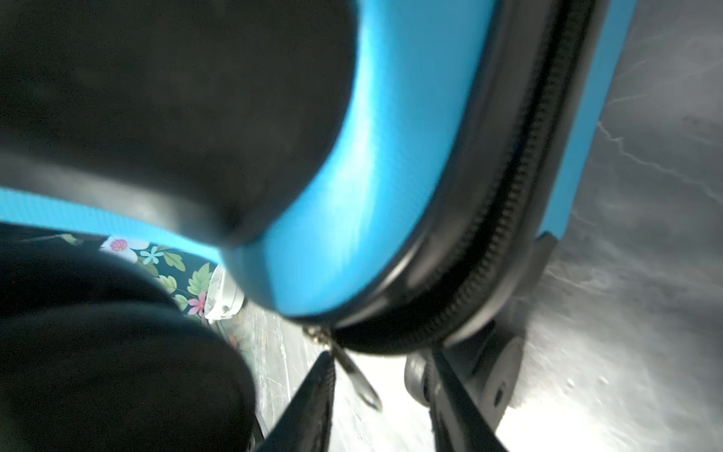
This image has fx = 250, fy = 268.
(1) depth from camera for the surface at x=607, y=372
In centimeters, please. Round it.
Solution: Approximately 12 centimeters.
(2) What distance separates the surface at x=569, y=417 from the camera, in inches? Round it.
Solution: Approximately 5 inches.
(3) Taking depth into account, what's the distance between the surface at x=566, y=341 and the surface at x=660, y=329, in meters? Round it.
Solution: Approximately 0.04 meters.
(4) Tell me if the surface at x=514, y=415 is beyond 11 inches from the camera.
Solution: No.
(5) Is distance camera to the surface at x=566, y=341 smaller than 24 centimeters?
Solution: Yes.
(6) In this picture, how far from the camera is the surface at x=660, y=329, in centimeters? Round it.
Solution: Approximately 11 centimeters.
